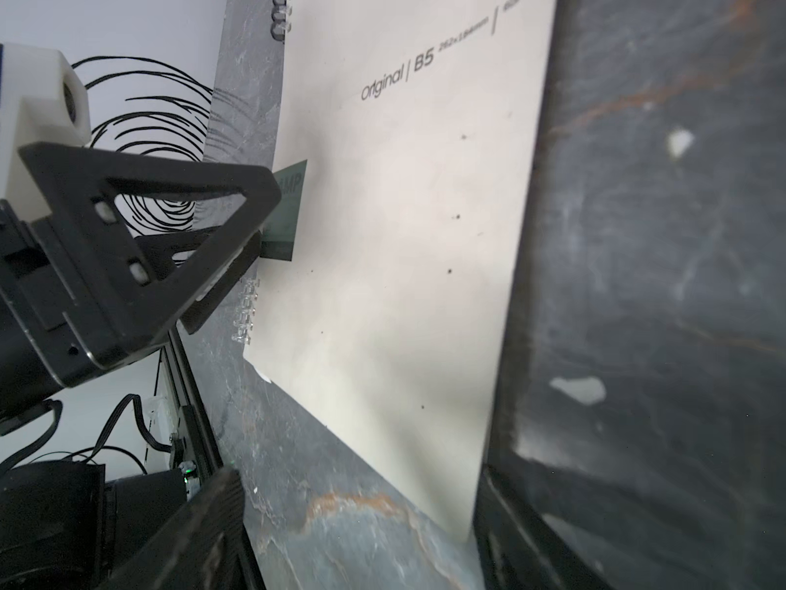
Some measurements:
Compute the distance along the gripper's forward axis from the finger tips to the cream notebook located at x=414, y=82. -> 7.9 cm.
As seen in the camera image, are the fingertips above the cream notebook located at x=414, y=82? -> No.
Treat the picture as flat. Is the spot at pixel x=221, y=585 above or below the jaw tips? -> Below.
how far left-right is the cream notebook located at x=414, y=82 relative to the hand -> 2.0 cm to the right.
